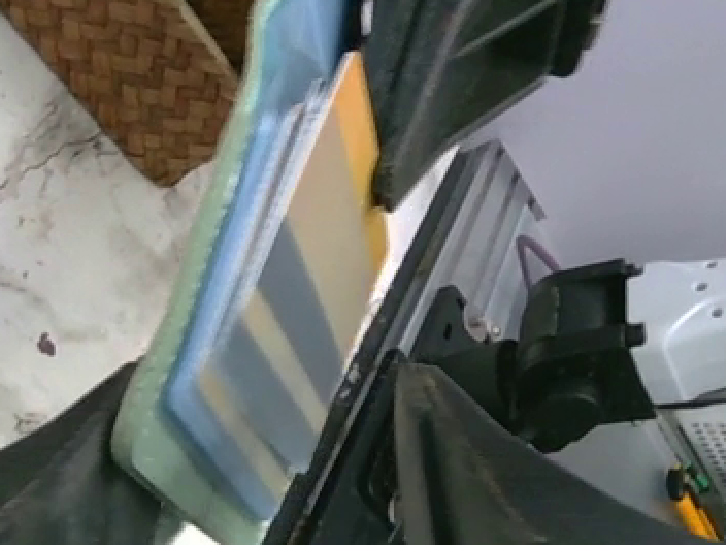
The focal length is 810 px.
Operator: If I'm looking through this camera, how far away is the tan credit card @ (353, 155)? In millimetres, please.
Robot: 165 millimetres
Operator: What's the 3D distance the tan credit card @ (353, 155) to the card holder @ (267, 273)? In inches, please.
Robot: 1.6 inches
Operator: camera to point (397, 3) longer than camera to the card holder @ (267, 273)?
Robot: yep
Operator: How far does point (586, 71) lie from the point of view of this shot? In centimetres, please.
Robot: 68.6 centimetres
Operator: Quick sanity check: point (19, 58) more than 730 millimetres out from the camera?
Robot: nope
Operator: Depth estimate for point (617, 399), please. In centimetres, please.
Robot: 43.4 centimetres
